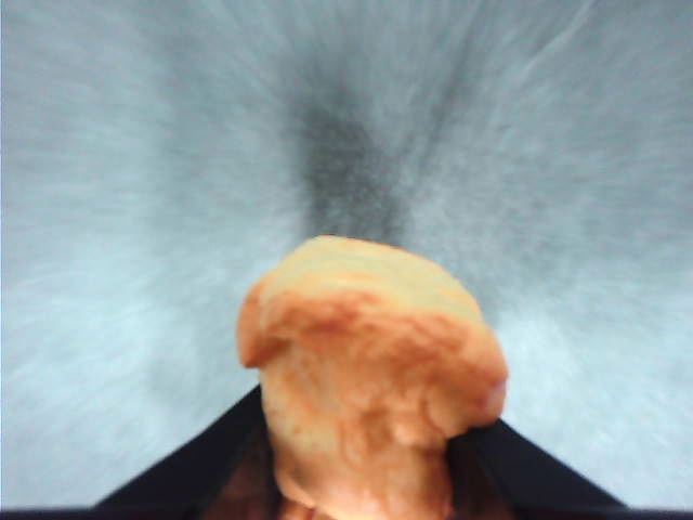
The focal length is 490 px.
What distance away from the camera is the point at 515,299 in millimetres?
138

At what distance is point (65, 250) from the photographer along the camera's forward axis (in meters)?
0.136

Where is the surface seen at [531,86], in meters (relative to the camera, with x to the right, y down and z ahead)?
(0.041, -0.041, 0.115)

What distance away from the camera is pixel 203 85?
0.385 ft

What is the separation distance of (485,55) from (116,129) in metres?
0.091

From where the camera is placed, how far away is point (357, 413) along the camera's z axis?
7.8cm

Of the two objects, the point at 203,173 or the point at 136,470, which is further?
the point at 136,470

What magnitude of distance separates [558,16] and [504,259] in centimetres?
5.9

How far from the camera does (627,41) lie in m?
0.111

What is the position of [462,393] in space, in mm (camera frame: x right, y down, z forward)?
(18, 22, 80)

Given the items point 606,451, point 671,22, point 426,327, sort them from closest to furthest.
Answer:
point 426,327
point 671,22
point 606,451

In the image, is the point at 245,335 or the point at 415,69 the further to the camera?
the point at 415,69

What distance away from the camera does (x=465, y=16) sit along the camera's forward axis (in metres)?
0.110

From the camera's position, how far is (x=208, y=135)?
0.122 m

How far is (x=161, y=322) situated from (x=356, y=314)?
87 millimetres

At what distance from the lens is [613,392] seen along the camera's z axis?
0.490 feet

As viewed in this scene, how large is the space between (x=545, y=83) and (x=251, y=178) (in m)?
0.075

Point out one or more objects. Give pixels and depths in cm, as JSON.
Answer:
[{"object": "golden-orange bread", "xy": [368, 369], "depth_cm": 7.8}]
